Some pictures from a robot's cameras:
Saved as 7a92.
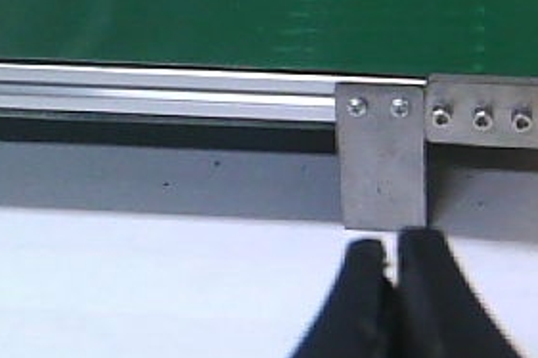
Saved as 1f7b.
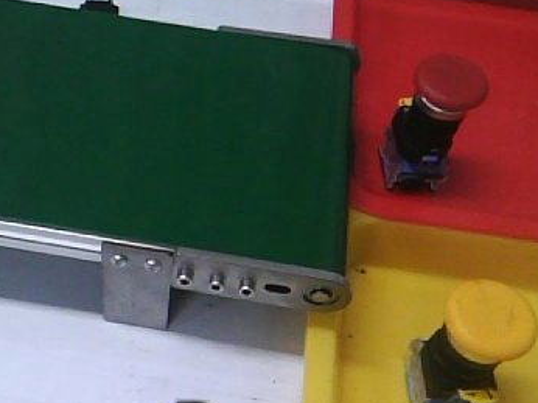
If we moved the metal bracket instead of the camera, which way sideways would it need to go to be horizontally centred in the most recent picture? Right
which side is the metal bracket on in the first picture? Right
